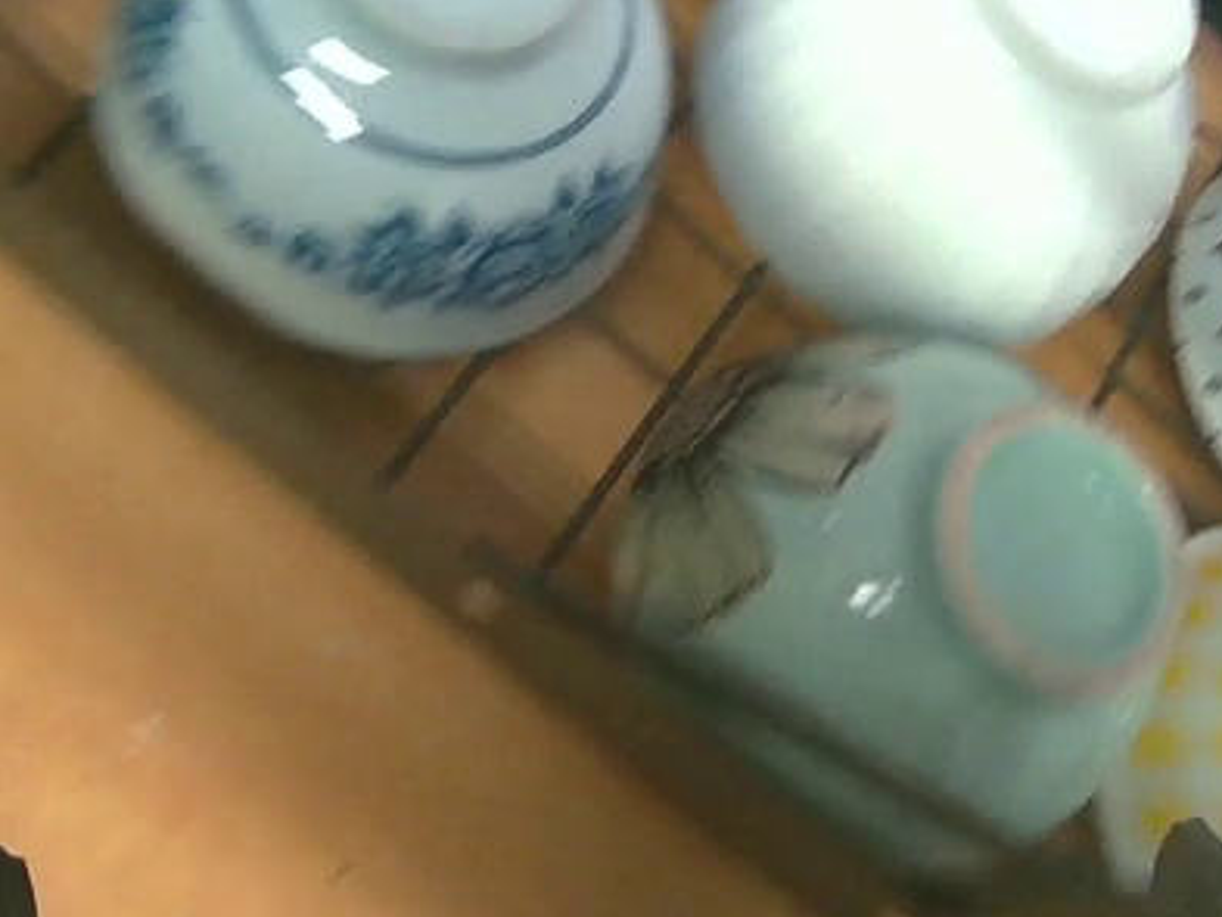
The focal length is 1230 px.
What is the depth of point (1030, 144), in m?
0.250
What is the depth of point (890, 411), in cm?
22.5
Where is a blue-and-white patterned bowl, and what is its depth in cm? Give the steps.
Position in the image: (384, 97)
Endpoints: (124, 4), (656, 143)
Size in pixels = sqrt((656 - 124)^2 + (143 - 4)^2) = 550 px
True size: about 10.1 cm
Depth = focal length * true size / size in pixels = 1230 * 10.1 / 550 = 22.6 cm
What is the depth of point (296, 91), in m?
0.210
